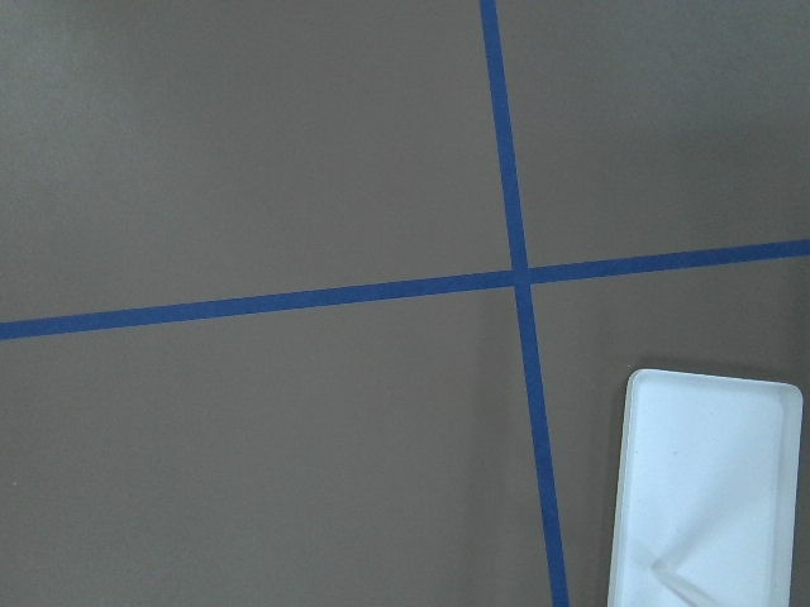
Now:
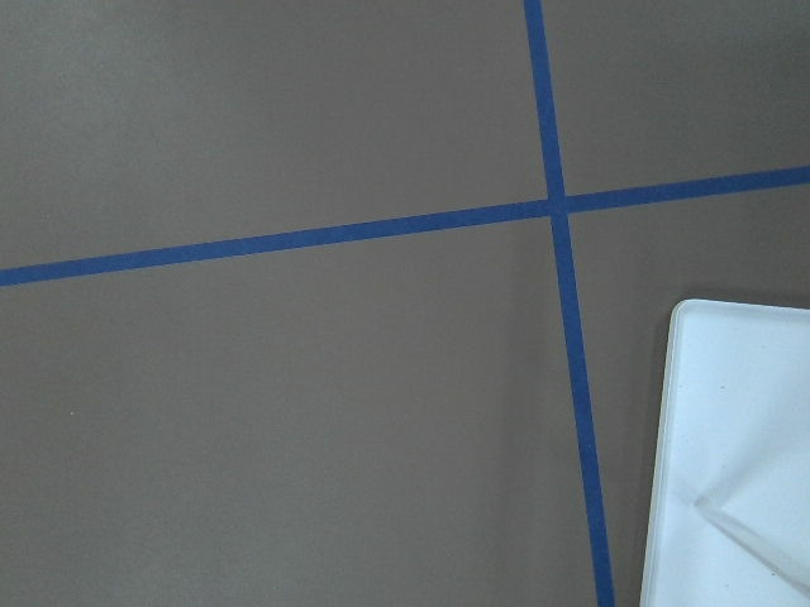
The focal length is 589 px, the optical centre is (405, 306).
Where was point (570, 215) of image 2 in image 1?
[532, 286]
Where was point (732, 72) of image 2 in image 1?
[680, 157]
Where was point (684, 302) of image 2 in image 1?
[639, 372]
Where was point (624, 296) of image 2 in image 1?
[584, 364]
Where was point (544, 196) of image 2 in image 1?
[508, 267]
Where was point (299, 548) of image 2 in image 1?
out of view
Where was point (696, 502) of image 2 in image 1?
[653, 565]
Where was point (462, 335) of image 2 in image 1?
[429, 402]
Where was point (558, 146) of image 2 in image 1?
[522, 219]
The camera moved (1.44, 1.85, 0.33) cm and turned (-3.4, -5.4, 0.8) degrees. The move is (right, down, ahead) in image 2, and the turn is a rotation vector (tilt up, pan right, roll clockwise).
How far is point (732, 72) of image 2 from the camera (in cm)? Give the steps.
Match in image 1: (680, 157)
Lens distortion: small
Corrected for the turn = (680, 157) rotated by (3.4, 5.4, -0.8) degrees = (754, 106)
Disparity in y = 106 - 72 = 34 px
Pixels from centre = 106 - 306 = -200 px
Depth = (focal length * move down - pixels from centre * move ahead) / disparity = (589 * 1.85 - (-200) * 0.33) / 34 = (1089.65 - (-66)) / 34 = 1155.65 / 34 = 34.0 cm
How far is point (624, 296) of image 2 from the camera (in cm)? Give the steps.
Match in image 1: (584, 364)
Lens distortion: small
Corrected for the turn = (584, 364) rotated by (3.4, 5.4, -0.8) degrees = (646, 327)
Disparity in y = 327 - 296 = 31 px
Pixels from centre = 327 - 306 = 21 px
Depth = (focal length * move down - pixels from centre * move ahead) / disparity = (589 * 1.85 - 21 * 0.33) / 31 = (1089.65 - 6.93) / 31 = 1082.72 / 31 = 34.9 cm
